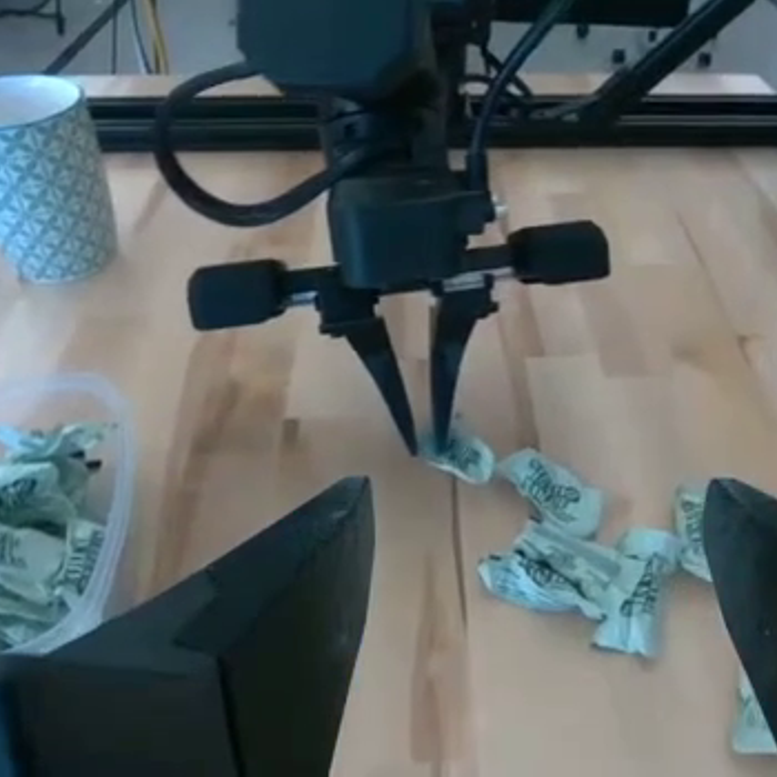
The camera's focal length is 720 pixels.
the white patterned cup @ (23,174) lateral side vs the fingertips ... left
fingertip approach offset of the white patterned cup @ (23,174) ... 32 centimeters
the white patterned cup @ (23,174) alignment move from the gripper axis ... left: 27 centimeters, then up: 3 centimeters
